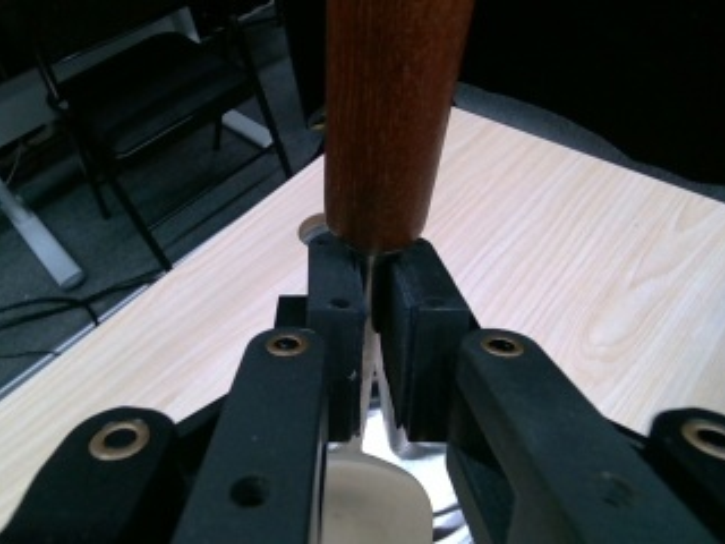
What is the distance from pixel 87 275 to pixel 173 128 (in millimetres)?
596

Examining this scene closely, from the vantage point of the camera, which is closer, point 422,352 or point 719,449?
point 719,449

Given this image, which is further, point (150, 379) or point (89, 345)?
point (89, 345)

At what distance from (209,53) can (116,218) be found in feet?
2.08

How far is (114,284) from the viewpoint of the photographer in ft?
4.44

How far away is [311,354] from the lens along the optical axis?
0.236ft

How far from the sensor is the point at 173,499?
0.197ft

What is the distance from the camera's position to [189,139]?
1.76 metres

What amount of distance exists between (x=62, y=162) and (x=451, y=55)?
81.09 inches

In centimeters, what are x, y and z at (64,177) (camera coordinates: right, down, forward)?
(-106.9, -33.8, 169.5)

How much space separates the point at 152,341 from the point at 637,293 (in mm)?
415

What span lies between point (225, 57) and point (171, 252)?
0.56 m

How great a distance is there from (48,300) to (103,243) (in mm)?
228

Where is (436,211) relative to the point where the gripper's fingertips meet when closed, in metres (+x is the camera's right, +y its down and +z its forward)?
(0.069, -0.062, 0.383)

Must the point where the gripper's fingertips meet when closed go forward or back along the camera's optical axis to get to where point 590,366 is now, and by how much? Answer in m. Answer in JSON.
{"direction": "forward", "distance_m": 0.267}

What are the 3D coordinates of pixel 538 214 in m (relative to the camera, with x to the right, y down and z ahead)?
(0.167, -0.055, 0.481)

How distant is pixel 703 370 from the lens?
1.215ft

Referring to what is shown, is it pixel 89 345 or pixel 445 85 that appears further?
pixel 89 345

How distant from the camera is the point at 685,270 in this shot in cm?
42.7

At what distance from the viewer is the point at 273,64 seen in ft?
6.81

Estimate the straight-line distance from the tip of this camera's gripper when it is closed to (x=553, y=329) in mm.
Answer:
327

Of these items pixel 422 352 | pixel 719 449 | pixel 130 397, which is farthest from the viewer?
pixel 130 397

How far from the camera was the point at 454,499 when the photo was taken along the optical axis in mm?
322

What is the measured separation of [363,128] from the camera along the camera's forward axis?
82 millimetres

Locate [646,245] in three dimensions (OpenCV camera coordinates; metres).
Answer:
(0.250, -0.023, 0.447)

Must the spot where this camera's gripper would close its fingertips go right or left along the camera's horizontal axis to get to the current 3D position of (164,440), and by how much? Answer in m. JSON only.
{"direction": "left", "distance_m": 0.027}

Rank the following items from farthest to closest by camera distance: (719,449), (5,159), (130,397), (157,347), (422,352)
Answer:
1. (5,159)
2. (157,347)
3. (130,397)
4. (422,352)
5. (719,449)
